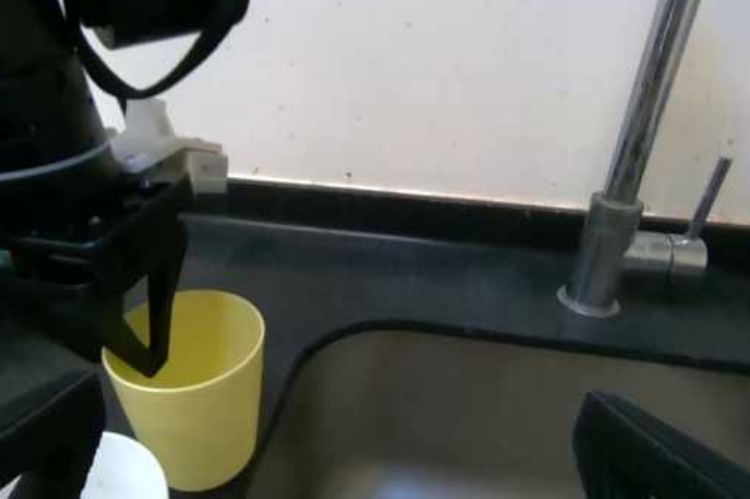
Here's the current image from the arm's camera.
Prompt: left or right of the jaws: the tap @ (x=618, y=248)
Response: Right

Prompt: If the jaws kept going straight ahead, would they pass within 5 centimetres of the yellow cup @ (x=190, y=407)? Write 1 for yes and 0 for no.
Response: 0

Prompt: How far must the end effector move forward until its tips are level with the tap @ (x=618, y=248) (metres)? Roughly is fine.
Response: 0.26 metres

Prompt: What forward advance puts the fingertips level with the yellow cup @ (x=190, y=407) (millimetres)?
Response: 83 millimetres

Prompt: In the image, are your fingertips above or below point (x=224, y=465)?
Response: Above

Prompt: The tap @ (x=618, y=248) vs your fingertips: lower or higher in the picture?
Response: Higher

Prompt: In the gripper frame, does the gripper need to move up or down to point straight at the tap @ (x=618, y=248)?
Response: Down

